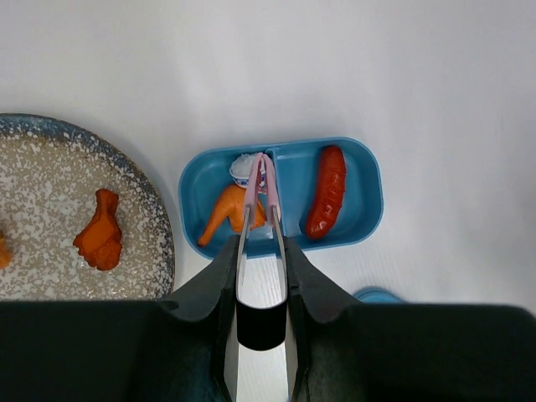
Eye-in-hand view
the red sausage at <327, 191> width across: 0.029 meters
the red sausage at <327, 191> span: 0.095 meters
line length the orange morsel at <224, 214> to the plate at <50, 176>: 0.170 meters
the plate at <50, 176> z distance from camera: 0.307 meters
